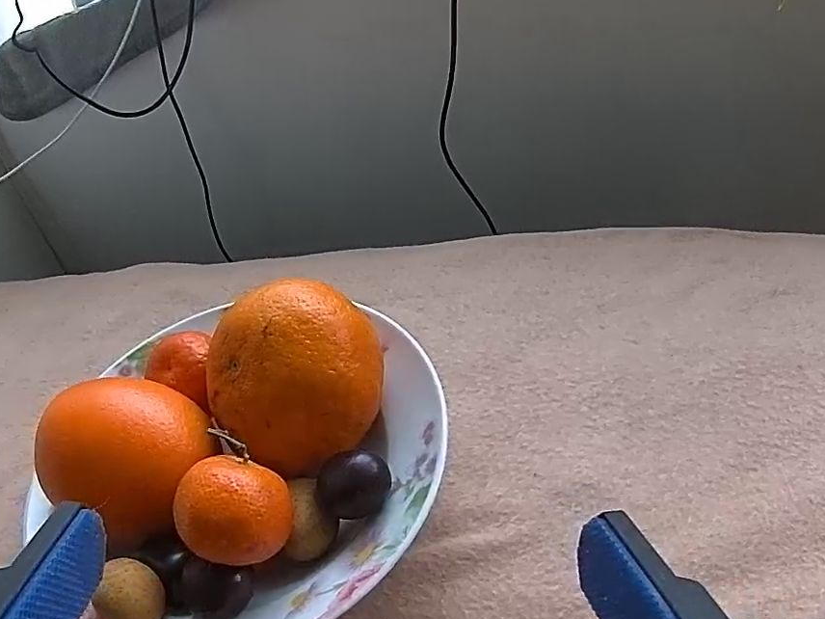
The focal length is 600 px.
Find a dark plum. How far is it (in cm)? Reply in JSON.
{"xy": [358, 478], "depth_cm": 18.8}
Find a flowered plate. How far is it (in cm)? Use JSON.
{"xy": [298, 601], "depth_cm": 17.4}
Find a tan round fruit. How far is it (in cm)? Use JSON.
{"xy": [127, 601], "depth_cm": 16.7}
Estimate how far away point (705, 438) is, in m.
0.193
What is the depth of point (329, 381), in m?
0.197
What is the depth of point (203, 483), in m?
0.170
